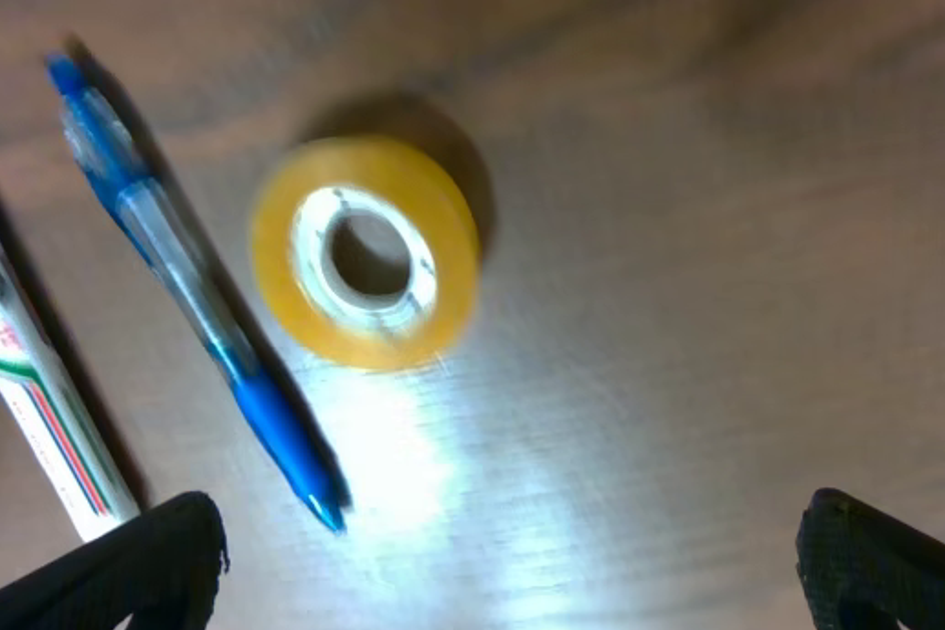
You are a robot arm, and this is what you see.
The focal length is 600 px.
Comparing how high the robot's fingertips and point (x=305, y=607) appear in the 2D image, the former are higher.
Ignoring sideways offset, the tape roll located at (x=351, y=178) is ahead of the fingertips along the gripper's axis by 64 millimetres.
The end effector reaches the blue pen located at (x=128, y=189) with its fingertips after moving 93 millimetres to the left, 41 millimetres up and 73 millimetres forward.
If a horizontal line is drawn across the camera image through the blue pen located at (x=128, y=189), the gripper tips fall below it.
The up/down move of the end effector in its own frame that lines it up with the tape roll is 45 millimetres up.
